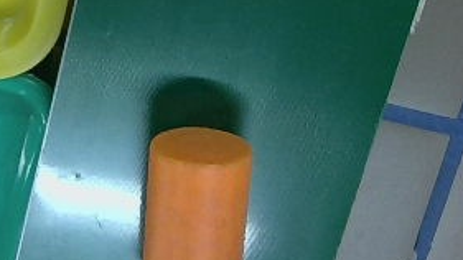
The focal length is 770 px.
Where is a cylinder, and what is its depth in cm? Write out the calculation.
Pixel: (196, 196)
Opposite edges: (146, 225), (245, 234)
Size in the image = √((245 - 146)² + (234 - 225)²) = 99 px
Real size ≈ 4.5 cm
Distance = focal length · real size / size in the image = 770 · 4.5 / 99 = 35.0 cm
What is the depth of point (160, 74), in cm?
35.2
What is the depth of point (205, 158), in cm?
33.3
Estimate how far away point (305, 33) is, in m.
0.348
